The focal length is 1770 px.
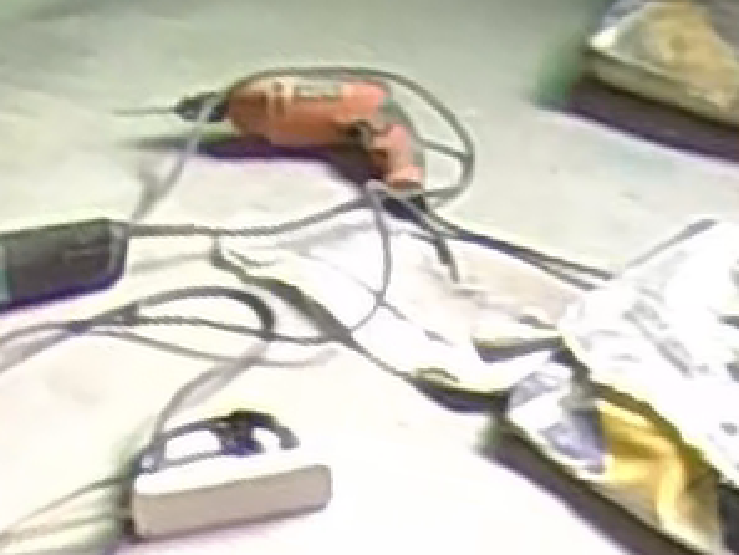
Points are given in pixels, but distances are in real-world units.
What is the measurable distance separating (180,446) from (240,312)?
201 millimetres

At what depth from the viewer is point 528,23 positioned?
219.6 cm

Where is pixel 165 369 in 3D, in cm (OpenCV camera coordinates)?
(-17.2, 7.8, 150.8)

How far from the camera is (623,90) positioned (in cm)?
182.6

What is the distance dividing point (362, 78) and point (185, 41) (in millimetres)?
373

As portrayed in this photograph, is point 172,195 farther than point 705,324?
Yes

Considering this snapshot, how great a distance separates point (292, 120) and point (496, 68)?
0.349 metres

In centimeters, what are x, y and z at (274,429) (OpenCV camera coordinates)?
(-7.2, 11.6, 135.9)

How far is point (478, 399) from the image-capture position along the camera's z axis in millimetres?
1394

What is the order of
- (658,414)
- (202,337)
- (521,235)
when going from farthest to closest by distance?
(521,235), (202,337), (658,414)

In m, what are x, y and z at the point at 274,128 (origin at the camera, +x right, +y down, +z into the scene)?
(-0.097, -0.153, 1.838)

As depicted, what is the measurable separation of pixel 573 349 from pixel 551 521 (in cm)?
19.2

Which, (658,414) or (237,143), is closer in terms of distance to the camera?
(658,414)

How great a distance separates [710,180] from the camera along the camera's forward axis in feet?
5.693

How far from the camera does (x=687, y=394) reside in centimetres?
134.3

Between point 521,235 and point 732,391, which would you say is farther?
point 521,235

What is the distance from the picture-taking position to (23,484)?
1.349 meters

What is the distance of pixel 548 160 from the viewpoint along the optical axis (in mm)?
1766

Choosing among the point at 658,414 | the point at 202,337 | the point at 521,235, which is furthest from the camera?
the point at 521,235

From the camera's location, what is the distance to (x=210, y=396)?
1.451 metres

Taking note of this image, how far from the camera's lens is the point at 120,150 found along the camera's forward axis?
186.6cm

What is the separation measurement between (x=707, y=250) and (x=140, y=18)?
927 millimetres

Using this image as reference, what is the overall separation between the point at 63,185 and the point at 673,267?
27.93 inches
